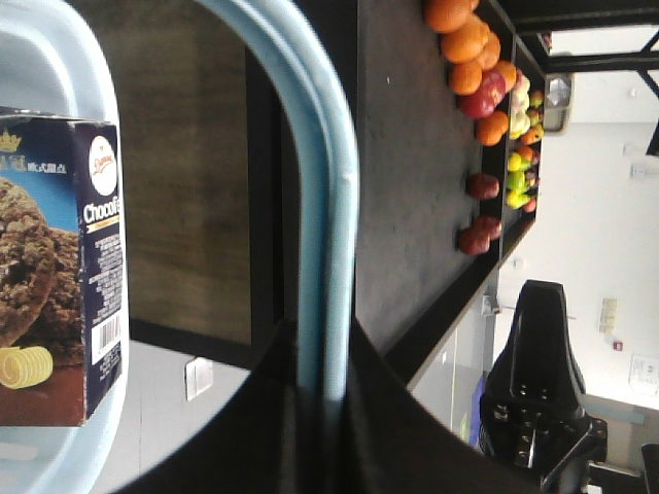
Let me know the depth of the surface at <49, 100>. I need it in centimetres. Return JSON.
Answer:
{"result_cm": 23.5}
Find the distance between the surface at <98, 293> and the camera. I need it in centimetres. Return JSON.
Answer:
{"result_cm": 21.7}
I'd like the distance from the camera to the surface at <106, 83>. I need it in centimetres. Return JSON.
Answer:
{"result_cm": 23.9}
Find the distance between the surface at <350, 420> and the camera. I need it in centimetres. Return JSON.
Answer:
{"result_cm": 9.0}
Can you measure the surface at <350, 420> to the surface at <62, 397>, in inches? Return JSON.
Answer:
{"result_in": 6.4}
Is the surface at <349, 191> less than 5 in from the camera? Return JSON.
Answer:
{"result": true}
